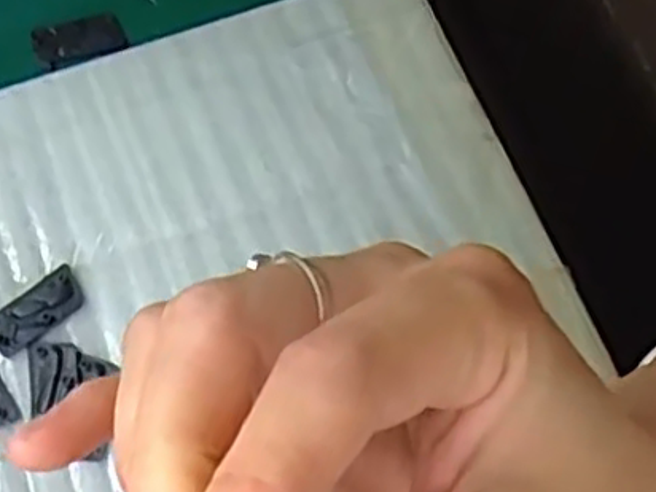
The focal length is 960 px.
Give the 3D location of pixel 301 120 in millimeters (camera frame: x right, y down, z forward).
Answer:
(-10, -46, 350)

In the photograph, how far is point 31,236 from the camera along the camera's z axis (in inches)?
12.81

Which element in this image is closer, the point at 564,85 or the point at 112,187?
the point at 112,187

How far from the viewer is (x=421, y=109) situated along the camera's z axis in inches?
13.90

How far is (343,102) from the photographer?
35.3cm

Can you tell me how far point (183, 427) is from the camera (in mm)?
129

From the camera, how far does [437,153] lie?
34.5 cm

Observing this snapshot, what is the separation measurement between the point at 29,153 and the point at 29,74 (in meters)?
0.04

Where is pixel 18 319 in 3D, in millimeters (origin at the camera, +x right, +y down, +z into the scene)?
(-103, 24, 313)

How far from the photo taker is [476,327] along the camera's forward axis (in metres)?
0.14

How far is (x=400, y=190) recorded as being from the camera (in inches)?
13.36

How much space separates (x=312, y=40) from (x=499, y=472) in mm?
244

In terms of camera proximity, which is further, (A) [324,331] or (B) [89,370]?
(B) [89,370]

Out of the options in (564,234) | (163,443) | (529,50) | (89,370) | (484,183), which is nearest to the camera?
(163,443)

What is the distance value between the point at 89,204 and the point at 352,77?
107 millimetres

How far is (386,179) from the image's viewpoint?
0.34 meters

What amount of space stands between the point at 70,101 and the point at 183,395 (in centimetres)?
24.1

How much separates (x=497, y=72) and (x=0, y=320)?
78.0cm

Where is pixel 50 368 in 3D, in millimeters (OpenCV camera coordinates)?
(-91, 40, 307)

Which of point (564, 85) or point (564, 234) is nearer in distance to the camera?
point (564, 85)

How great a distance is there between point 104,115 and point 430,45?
4.88 inches

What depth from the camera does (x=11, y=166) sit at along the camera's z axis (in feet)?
1.10

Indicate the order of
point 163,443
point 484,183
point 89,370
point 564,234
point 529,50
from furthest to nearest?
point 564,234, point 529,50, point 484,183, point 89,370, point 163,443
